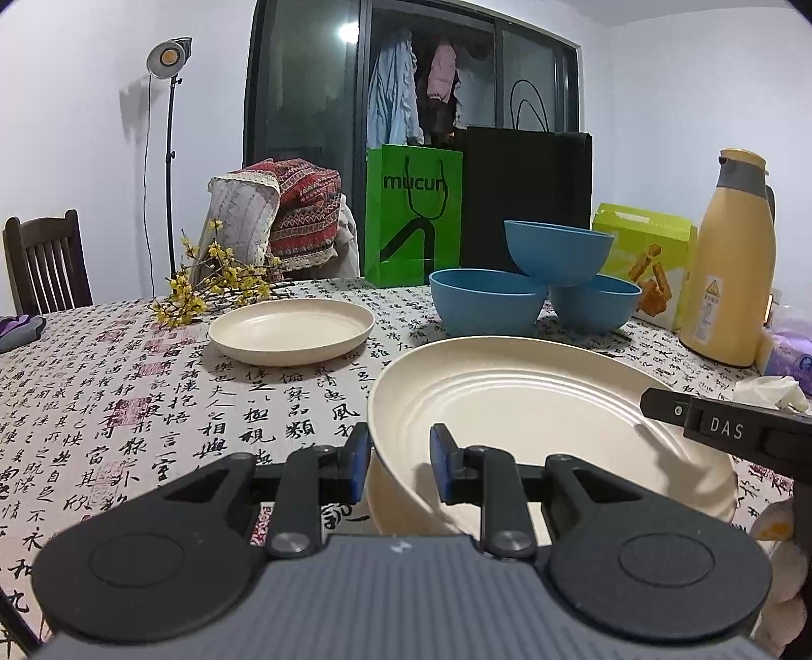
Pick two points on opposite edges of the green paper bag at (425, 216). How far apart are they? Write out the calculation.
Actual span ≈ 18.4 cm
Edges: (366, 215), (460, 217)
Span in the image = √((460 - 366)² + (217 - 215)²) = 94 px
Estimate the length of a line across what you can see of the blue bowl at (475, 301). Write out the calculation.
Actual span ≈ 12.8 cm
Edges: (434, 302), (543, 302)
Span in the image = 543 - 434 = 109 px
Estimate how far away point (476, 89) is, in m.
2.69
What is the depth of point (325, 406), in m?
0.31
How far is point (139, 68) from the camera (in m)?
1.17
